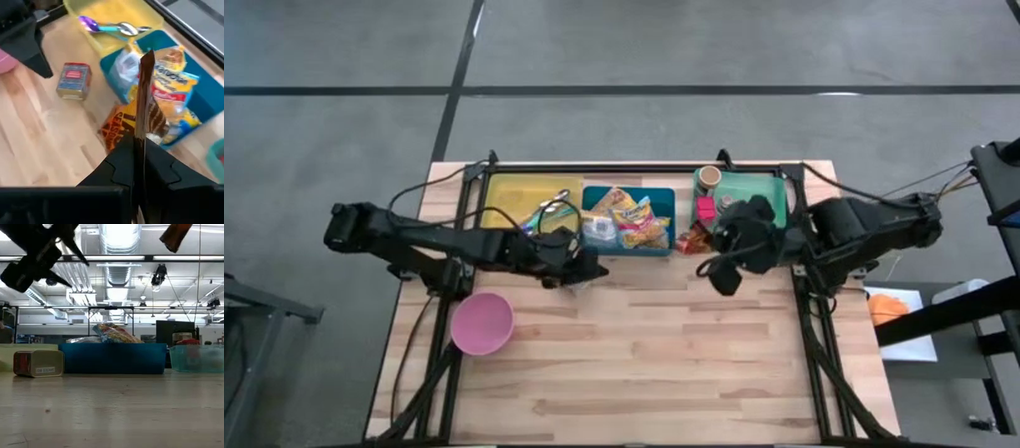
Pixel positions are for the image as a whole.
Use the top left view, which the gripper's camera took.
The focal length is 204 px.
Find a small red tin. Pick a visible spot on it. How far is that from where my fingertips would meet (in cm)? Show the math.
Where the fingertips would meet: pixel (138, 144), depth ≈ 10.9 cm
Small red tin: pixel (73, 81), depth ≈ 47.8 cm
Ahead = object depth - fingertip depth = 47.8 - 10.9 = 36.9 cm
Right of the fingertips ≈ -11.6 cm
Down from the fingertips ≈ -8.7 cm
Distance = √(ahead² + right² + down²) = √(36.9² + (-11.6)² + (-8.7)²) = 39.6 cm
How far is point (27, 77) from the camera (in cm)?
54.9
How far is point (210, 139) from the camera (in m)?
0.437
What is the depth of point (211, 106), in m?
0.463
